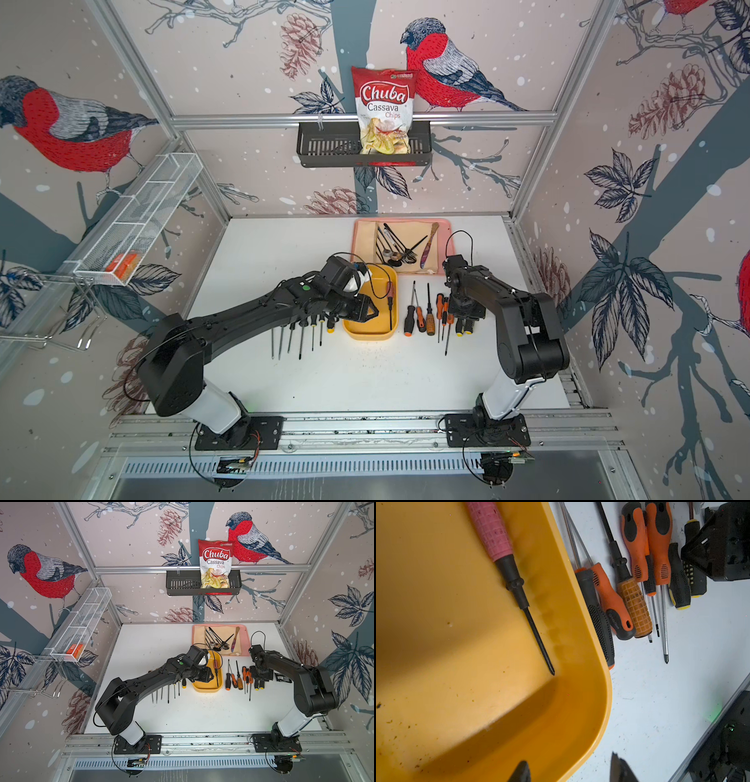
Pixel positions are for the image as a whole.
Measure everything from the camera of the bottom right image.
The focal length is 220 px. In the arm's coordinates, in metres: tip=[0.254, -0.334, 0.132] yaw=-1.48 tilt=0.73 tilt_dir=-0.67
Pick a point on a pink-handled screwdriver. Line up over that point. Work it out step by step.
Pink-handled screwdriver: at (488, 520)
Going straight down, the gripper lands at: (501, 710)
Offset right in the picture ≈ -0.017 m
Offset up in the picture ≈ 0.140 m
Picture right, in the arm's axes = (cos(yaw), sin(yaw)) = (cos(-1.48), sin(-1.48)) = (0.091, -0.996)
Picture up, in the arm's axes = (-sin(yaw), cos(yaw)) = (0.996, 0.091)
Move = offset right · picture right + offset up · picture up = -0.017 · (0.091, -0.996) + 0.140 · (0.996, 0.091) = (0.138, 0.030) m
Goal = tip + move = (0.254, -0.334) + (0.138, 0.030) = (0.392, -0.304) m
Length of the move = √(0.138² + 0.030²) = 0.141 m
Already lined up (within 0.02 m)? 0.141 ≥ 0.02, so no
